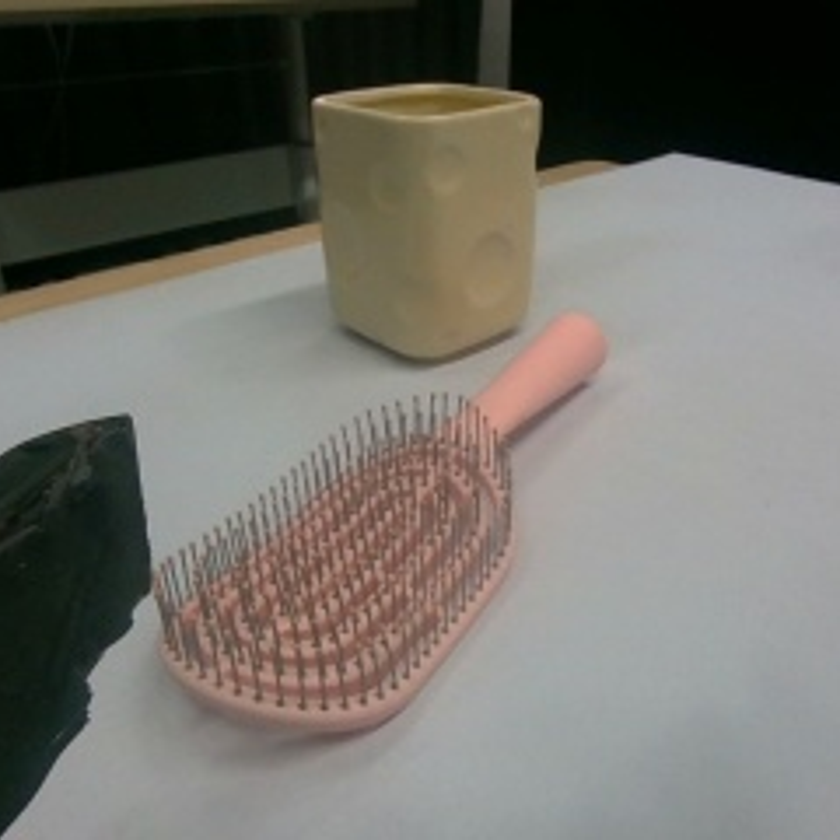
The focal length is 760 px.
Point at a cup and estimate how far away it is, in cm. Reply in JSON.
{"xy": [425, 148], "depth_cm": 30.0}
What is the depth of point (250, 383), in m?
0.342
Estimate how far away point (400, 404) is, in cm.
32.4
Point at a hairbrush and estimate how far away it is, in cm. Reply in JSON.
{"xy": [320, 600], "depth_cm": 20.9}
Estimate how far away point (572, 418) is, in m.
0.314
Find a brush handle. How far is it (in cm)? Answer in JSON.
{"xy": [554, 365], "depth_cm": 30.3}
